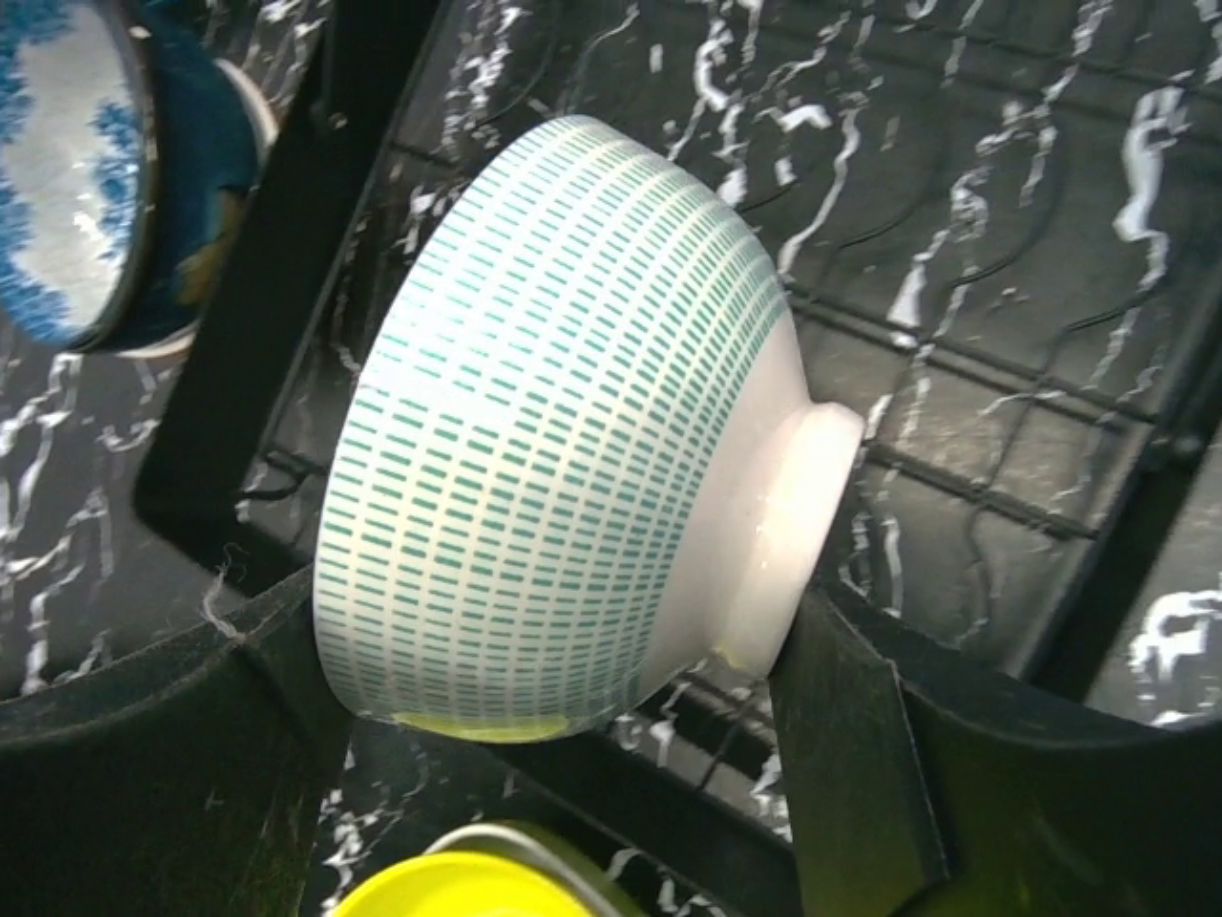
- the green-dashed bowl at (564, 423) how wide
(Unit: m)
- approx. 0.067 m
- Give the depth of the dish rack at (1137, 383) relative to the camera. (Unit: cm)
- approx. 25.0 cm
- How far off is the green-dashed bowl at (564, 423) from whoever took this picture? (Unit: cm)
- approx. 10.1 cm
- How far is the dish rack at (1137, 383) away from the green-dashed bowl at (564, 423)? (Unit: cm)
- approx. 22.4 cm
